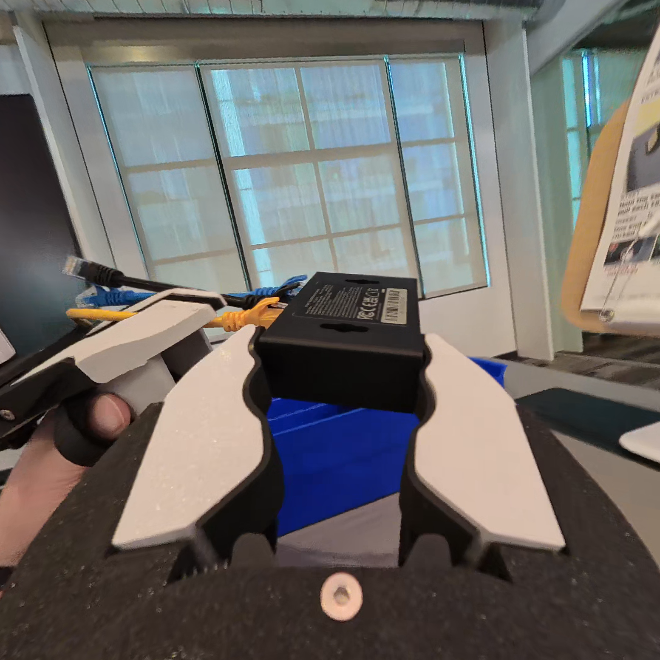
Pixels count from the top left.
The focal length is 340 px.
### Depth estimate for the point at (122,135), please. [centimetres]
Close to 267 centimetres.

### How far back from the lens is the point at (522,187), in centimetres?
305 centimetres or so.

### Camera distance of the point at (169,186), in centimetres?
275 centimetres.

### Looking at this photo, what's the depth of the point at (518,420), in centimetres?
The depth is 8 centimetres.

### Depth to the point at (279,183), please. [centimetres]
I'd say 294 centimetres.

### Depth estimate for the point at (256,249), please. [centimetres]
It's about 291 centimetres away.

### What's the camera's distance to the point at (429,165), in centimetres?
Maybe 323 centimetres.

